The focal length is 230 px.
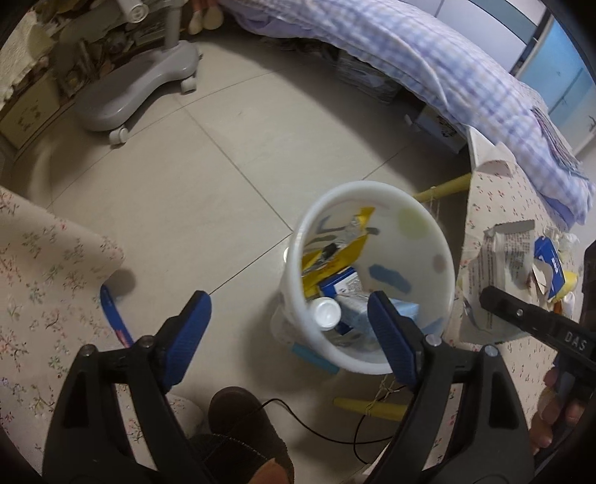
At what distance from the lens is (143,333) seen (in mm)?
395

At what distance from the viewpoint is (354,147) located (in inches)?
25.52

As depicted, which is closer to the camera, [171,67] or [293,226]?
[293,226]

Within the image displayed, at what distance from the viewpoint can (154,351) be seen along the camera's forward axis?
0.07 meters

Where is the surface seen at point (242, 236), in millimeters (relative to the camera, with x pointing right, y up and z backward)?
(-104, -3, -506)

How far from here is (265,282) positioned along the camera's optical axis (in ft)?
1.56

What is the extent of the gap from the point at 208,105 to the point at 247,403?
2.734 feet

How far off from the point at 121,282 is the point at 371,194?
21.30 inches

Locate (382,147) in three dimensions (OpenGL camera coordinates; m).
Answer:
(0.306, 0.287, -0.669)

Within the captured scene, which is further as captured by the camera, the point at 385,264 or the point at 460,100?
the point at 460,100

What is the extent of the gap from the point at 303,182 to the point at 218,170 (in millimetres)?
224

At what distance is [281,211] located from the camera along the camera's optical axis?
540 mm

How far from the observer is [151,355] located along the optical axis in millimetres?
63

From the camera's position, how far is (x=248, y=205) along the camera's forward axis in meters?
0.53

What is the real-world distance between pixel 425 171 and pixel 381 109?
1.007ft

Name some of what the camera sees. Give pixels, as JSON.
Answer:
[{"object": "flowery counter", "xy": [519, 367]}]

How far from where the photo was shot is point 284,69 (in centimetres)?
78.0
